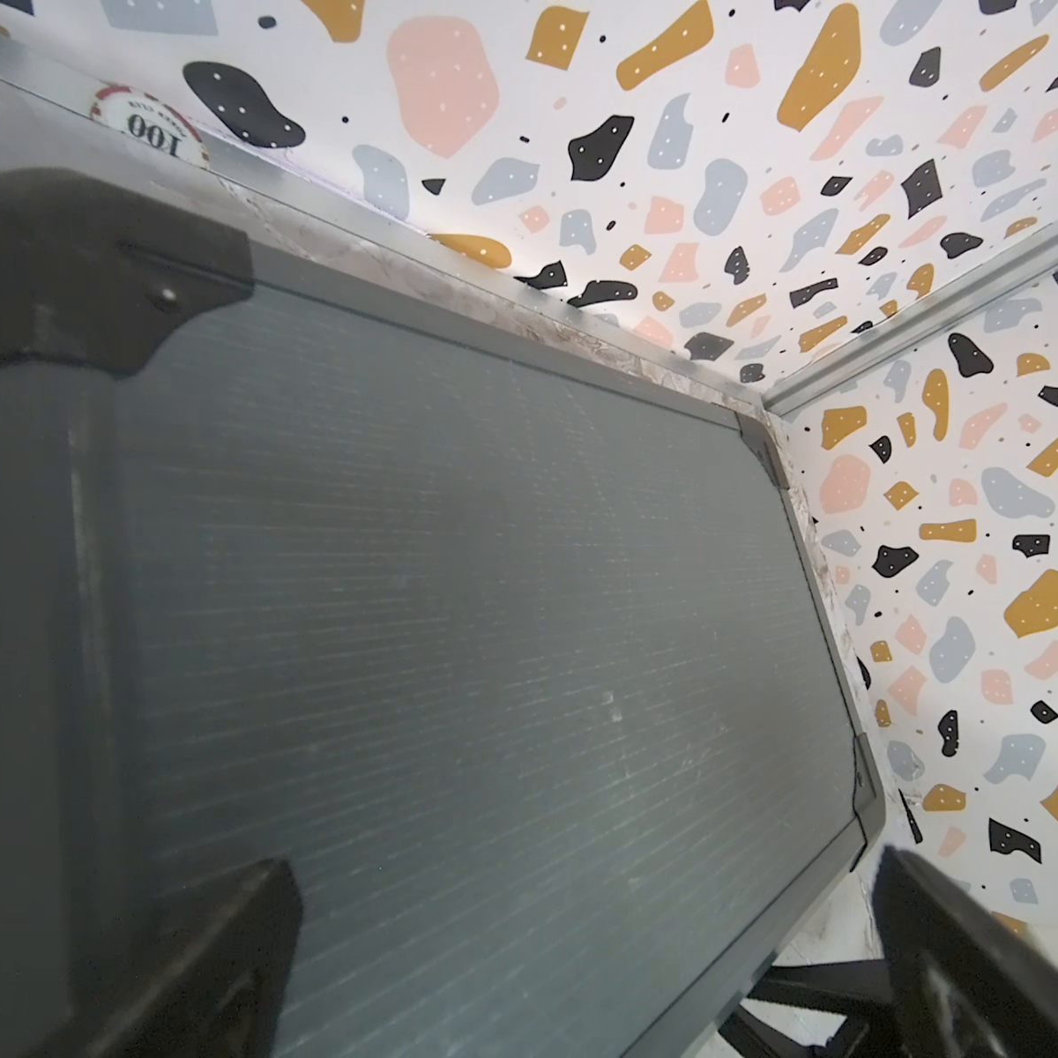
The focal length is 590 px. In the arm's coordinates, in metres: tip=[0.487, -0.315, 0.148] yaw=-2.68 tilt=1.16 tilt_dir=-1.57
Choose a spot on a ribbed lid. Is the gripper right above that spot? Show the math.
Ribbed lid: at (482, 597)
Spot straight below the gripper: (451, 889)
Offset right in the image: about 0.001 m
Offset up in the image: about 0.059 m
Image right, in the arm's axes = (cos(yaw), sin(yaw)) = (cos(-2.68), sin(-2.68)) = (-0.895, -0.445)
Image up, in the arm's axes = (-sin(yaw), cos(yaw)) = (0.445, -0.895)
Move = offset right * image right + offset up * image up = 0.001 * (-0.895, -0.445) + 0.059 * (0.445, -0.895) = (0.025, -0.053) m
New position = tip + move = (0.487, -0.315) + (0.025, -0.053) = (0.512, -0.368) m
Distance to move = sqrt(0.025^2 + (-0.053)^2) = 0.059 m
Lined up (within 0.02 m)? 0.059 >= 0.02, so no
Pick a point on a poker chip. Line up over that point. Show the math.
Poker chip: at (152, 130)
Spot straight below the gripper: (451, 889)
Offset right in the image: about -0.102 m
Offset up in the image: about 0.253 m
Image right, in the arm's axes = (cos(yaw), sin(yaw)) = (cos(-2.68), sin(-2.68)) = (-0.895, -0.445)
Image up, in the arm's axes = (-sin(yaw), cos(yaw)) = (0.445, -0.895)
Move = offset right * image right + offset up * image up = -0.102 * (-0.895, -0.445) + 0.253 * (0.445, -0.895) = (0.204, -0.181) m
New position = tip + move = (0.487, -0.315) + (0.204, -0.181) = (0.691, -0.496) m
Distance to move = sqrt(0.204^2 + (-0.181)^2) = 0.273 m
Lined up to begin with (within 0.02 m)? 0.273 >= 0.02, so no
